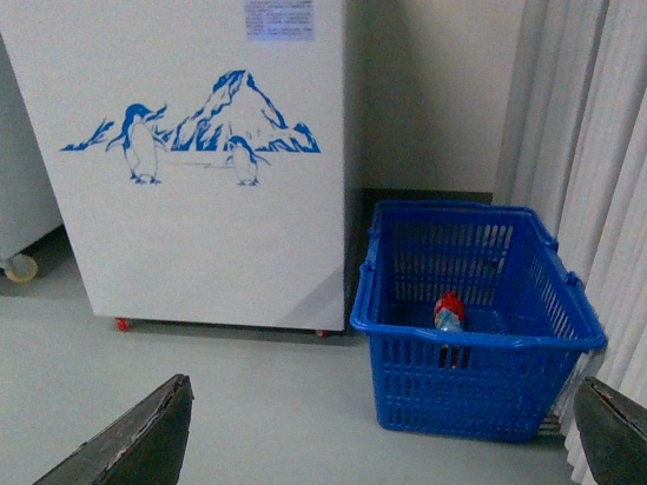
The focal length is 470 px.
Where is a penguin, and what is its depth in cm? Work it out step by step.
Position in the image: (137, 138)
Edges: (134, 180), (137, 104)
Apparent size = sqrt((137 - 134)^2 + (180 - 104)^2) = 76 px
True size ≈ 12.5 cm
Depth = focal length * true size / apparent size = 470 * 12.5 / 76 = 77.3 cm
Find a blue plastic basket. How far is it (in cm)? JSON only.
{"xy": [488, 381], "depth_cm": 69.8}
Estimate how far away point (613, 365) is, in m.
0.59
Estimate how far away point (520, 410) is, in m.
0.72
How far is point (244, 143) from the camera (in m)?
0.74
